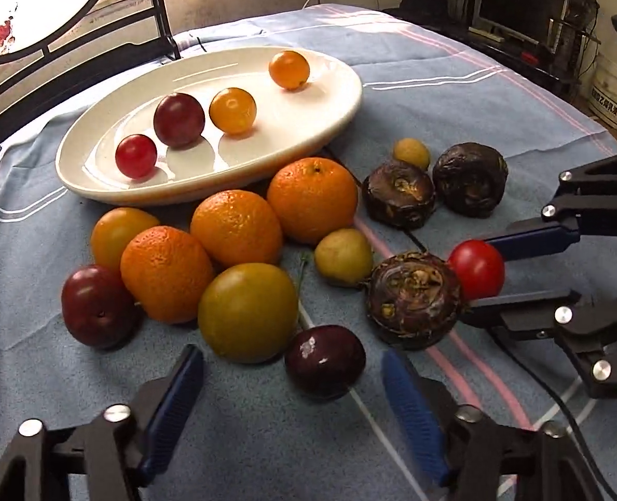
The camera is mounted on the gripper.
[request] How much more distant than the surface at [196, 249] is the surface at [246, 123] in inches?
[reply] ~3.4 inches
[request] Is the surface at [283, 198] nearer the camera than the surface at [276, 65] is? Write 1 for yes and 0 for no.
[reply] 1
[request] Compare the depth of the surface at [240, 116] and the surface at [396, 204]. Which is farther?
[reply] the surface at [240, 116]
[request] In this picture, how far from the camera is the surface at [352, 103] in inches?
[reply] ~7.6 inches
[request] So how far is the surface at [352, 103] from the surface at [283, 198] in inches?
[reply] ~3.8 inches
